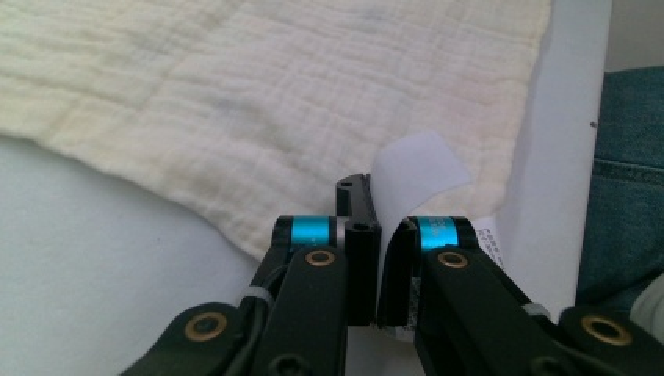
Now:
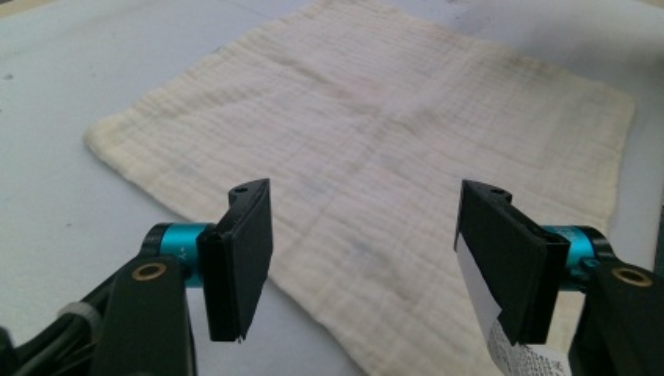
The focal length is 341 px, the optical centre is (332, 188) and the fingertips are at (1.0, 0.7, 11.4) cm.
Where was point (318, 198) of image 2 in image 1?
[159, 61]
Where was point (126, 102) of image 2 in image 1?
out of view
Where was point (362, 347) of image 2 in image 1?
[230, 216]
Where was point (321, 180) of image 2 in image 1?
[163, 37]
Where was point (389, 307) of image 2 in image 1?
[268, 165]
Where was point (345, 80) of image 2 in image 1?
out of view
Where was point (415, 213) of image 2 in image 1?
[300, 58]
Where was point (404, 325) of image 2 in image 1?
[290, 182]
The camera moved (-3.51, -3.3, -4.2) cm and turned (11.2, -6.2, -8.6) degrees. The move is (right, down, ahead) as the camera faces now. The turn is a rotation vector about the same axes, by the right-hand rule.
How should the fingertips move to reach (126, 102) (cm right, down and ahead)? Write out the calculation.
Match in image 1: out of view, so can't triangulate
Estimated depth: about 24.0 cm
Right of the camera: about -14.7 cm
Down from the camera: about -6.1 cm
Offset = (right, down, depth) - fingertips = (-14.7, -6.1, 24.0) - (1.0, 0.7, 11.4) = (-15.7, -6.8, 12.6) cm
Between the fingers? no
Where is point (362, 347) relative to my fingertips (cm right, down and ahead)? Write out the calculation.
Match in image 1: (230, 216)
Lens distortion: small
With the camera's turn undone = (230, 216) rotated by (-11.2, 6.2, 8.6) degrees = (259, 270)
Shift in x = 259 - 362 = -103 px
Pixels from centre = 259 - 332 = -73 px
Depth = (focal length * move right - pixels from centre * move ahead) / shift = (341 * (-3.51) - (-73) * (-4.2)) / (-103) = (-1196.91 - 306.6) / (-103) = -1503.51 / (-103) = 14.6 cm
Right of the camera = (x - centre x) * depth / focal length = (362 - 332) * 14.6 / 341 = 1.3 cm
Down from the camera = (y - centre y) * depth / focal length = (347 - 188) * 14.6 / 341 = 6.8 cm
Offset = (right, down, depth) - fingertips = (1.3, 6.8, 14.6) - (1.0, 0.7, 11.4) = (0.3, 6.1, 3.2) cm
Between the fingers? no
